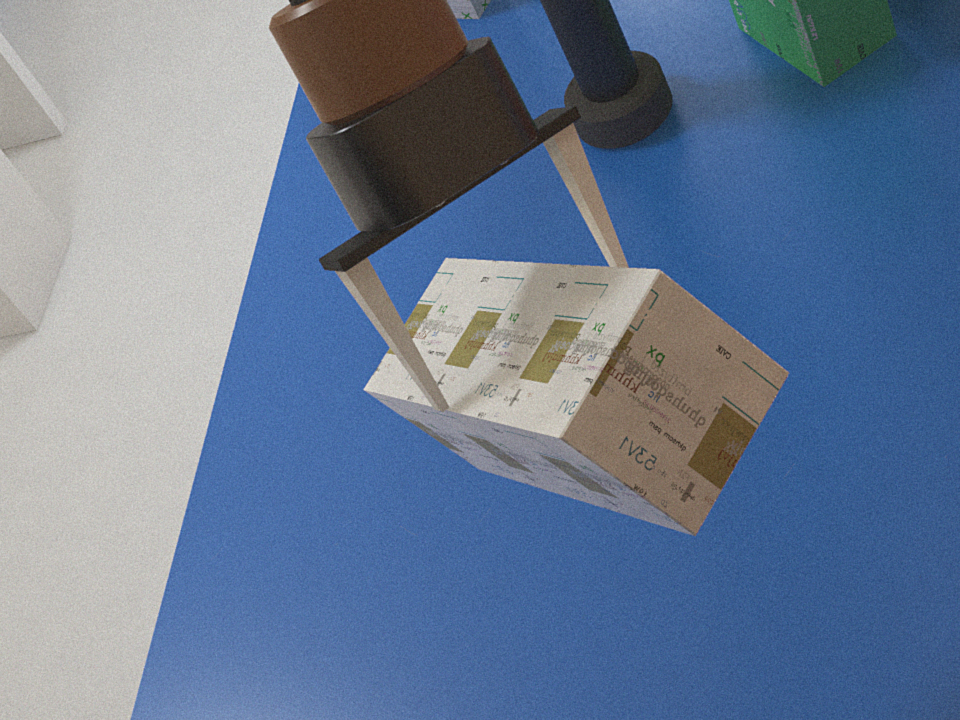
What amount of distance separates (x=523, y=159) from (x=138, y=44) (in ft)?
6.921

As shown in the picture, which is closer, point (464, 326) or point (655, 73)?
point (464, 326)

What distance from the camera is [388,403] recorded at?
0.837 metres

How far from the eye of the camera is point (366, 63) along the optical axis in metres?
0.691

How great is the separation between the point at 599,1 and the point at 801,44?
0.147 meters

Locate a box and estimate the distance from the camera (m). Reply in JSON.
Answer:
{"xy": [585, 384], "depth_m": 0.666}

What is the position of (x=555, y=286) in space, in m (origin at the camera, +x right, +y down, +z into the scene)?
(0.032, -0.031, 0.738)

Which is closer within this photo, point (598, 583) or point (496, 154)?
point (496, 154)

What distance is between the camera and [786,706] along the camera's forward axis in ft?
3.071

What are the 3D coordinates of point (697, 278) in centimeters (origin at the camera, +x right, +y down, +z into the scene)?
(14.7, -5.5, 116.8)

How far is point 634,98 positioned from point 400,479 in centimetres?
33.3

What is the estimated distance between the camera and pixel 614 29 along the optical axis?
1.235 meters

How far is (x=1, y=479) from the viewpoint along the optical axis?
8.530 feet

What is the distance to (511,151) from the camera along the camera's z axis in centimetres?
72.1

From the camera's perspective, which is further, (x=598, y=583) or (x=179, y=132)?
(x=179, y=132)

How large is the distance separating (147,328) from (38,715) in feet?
2.220

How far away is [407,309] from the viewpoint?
49.61 inches

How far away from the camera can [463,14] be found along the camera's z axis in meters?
1.464
